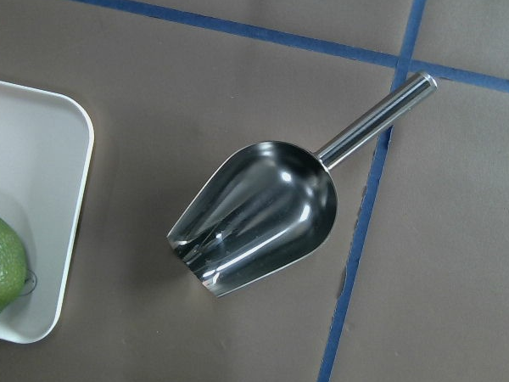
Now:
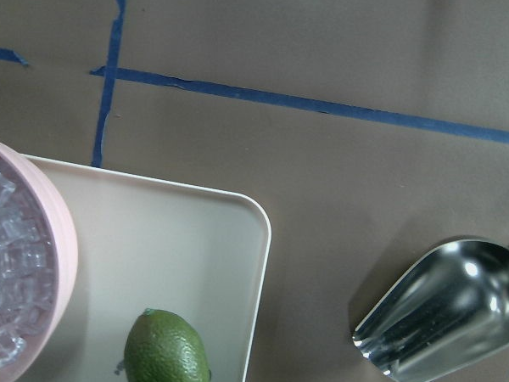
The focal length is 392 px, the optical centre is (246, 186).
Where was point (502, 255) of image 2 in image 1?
[306, 159]
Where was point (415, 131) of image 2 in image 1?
[246, 39]
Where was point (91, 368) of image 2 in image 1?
out of view
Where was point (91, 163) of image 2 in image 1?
out of view
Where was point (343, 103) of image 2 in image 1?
[175, 7]
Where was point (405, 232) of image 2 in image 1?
[233, 143]
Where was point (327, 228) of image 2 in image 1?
[156, 137]
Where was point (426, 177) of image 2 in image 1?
[256, 88]
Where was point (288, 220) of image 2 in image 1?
[117, 126]
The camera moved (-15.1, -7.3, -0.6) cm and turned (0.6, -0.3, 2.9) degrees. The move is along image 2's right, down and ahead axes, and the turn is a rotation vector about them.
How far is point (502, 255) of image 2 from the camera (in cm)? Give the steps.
Same point in image 1: (306, 159)
Lens distortion: small
Without the rotation = (306, 159) rotated by (-0.6, 0.3, -2.9) degrees = (307, 160)
Shift in x = 307 - 502 = -195 px
Pixels from centre = 307 - 246 = 61 px
Depth = (focal length * move right - pixels from centre * move ahead) / shift = (392 * (-15.1) - 61 * (-0.6)) / (-195) = (-5919.2 - (-36.6)) / (-195) = -5882.6 / (-195) = 30.2 cm
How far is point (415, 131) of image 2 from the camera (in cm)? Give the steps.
Same point in image 1: (246, 39)
Lens distortion: small
Without the rotation = (246, 39) rotated by (-0.6, 0.3, -2.9) degrees = (241, 44)
Shift in x = 241 - 415 = -174 px
Pixels from centre = 241 - 246 = -5 px
Depth = (focal length * move right - pixels from centre * move ahead) / shift = (392 * (-15.1) - (-5) * (-0.6)) / (-174) = (-5919.2 - 3) / (-174) = -5922.2 / (-174) = 34.0 cm
